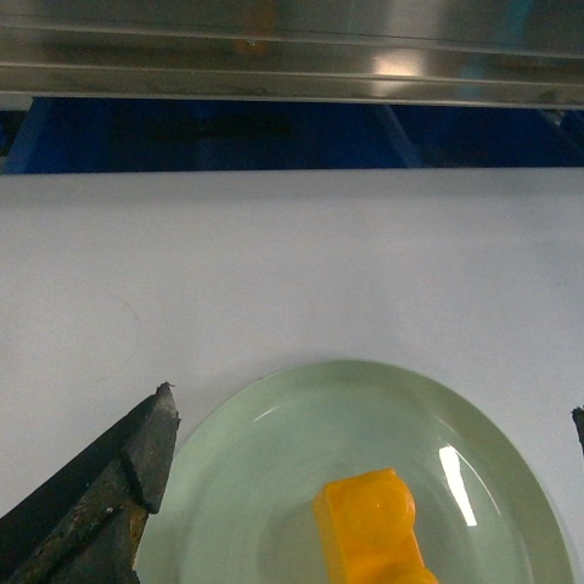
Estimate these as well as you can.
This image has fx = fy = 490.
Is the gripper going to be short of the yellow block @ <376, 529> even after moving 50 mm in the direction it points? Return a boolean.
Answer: False
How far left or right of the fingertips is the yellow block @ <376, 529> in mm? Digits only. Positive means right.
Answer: 8
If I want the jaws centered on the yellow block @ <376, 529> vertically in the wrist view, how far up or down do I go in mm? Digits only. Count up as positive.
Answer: -88
